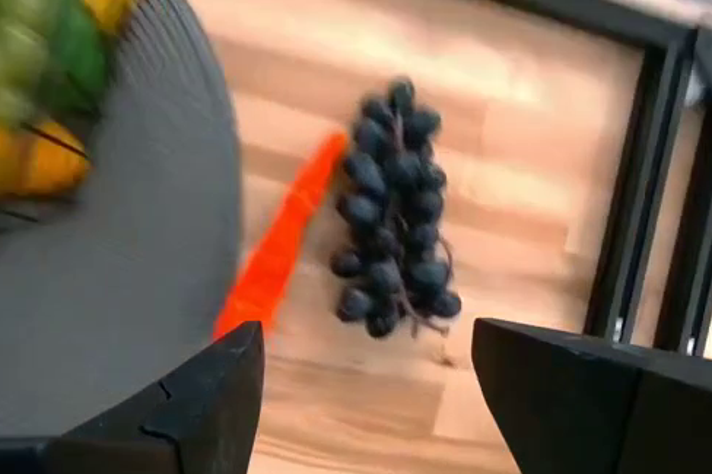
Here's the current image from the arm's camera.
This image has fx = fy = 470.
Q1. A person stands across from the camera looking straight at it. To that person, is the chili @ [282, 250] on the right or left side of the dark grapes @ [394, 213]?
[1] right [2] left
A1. [1]

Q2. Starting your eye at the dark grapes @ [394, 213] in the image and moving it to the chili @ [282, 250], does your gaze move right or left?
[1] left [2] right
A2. [1]

